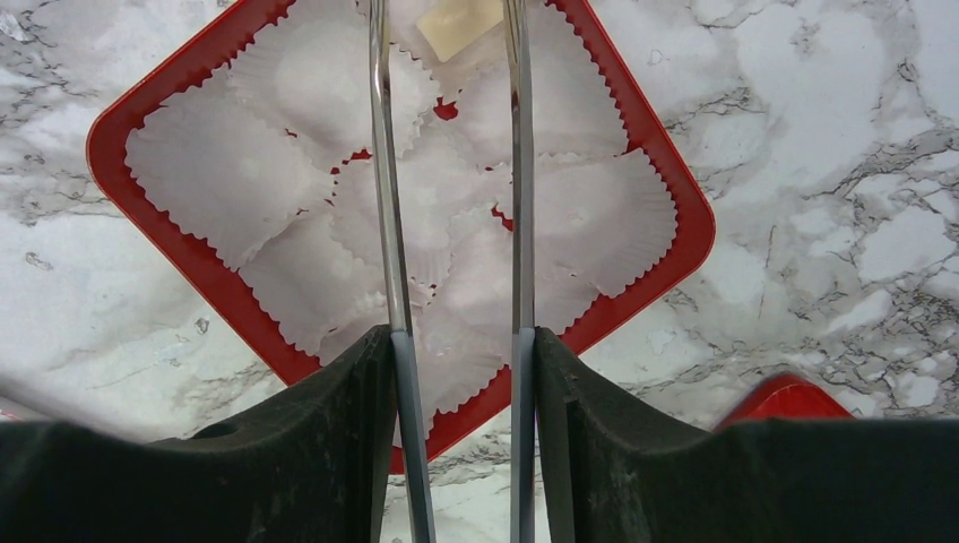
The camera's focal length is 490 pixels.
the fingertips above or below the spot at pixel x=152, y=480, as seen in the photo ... above
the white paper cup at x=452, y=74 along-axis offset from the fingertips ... 4.8 in
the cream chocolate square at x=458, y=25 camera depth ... 8.1 in
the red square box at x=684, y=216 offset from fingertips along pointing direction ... 3.2 in
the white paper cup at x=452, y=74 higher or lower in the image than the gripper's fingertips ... higher
